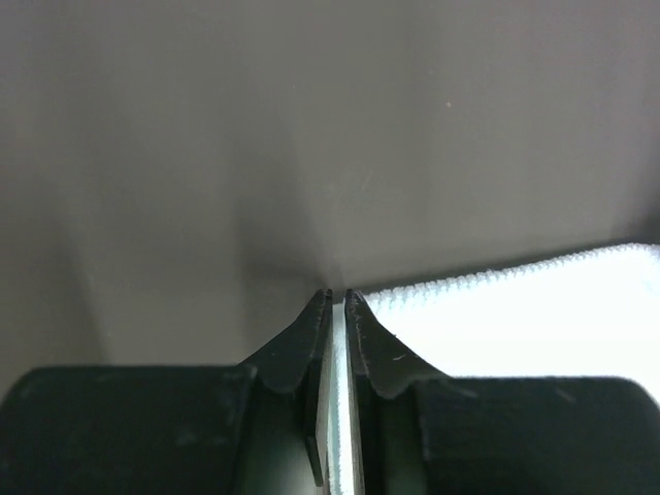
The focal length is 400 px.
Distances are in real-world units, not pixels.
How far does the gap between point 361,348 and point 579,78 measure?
0.618 feet

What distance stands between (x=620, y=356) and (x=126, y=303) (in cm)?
26.8

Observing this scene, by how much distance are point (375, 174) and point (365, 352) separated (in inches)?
3.63

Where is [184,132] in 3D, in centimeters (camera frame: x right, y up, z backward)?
(-5.1, 3.9, -13.5)

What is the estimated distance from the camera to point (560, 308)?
0.212 meters

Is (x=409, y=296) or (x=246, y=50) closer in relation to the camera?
(x=246, y=50)

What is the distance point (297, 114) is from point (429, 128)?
0.058 m

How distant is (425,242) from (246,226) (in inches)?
3.09

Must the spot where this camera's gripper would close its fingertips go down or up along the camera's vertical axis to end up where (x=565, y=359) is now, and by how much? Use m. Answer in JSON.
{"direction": "down", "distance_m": 0.042}

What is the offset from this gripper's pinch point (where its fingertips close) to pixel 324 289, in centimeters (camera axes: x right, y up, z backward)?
(-0.5, 0.3, -1.4)

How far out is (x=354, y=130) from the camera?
158mm

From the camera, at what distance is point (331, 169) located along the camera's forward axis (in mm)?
157

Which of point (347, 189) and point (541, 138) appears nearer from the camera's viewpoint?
point (347, 189)

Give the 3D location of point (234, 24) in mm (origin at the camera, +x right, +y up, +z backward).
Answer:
(-34, 76, -136)

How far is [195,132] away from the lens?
13.6 centimetres

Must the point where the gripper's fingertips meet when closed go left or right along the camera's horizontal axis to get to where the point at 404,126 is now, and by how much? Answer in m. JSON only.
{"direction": "right", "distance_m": 0.028}

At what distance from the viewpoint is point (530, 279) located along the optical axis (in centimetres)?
20.1

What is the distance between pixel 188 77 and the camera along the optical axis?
13.3cm

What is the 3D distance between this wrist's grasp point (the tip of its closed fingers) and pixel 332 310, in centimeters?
0.7

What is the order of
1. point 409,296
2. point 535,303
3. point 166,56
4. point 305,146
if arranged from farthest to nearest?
point 535,303 → point 409,296 → point 305,146 → point 166,56

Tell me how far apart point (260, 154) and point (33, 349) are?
3.87 inches

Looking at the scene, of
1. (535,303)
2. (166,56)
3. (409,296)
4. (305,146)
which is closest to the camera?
(166,56)

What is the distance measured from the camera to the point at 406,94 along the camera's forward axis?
16.4cm

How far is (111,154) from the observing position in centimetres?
12.8

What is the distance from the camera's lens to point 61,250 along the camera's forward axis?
0.417 ft

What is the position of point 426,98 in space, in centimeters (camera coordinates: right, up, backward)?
(3.8, 6.2, -16.7)
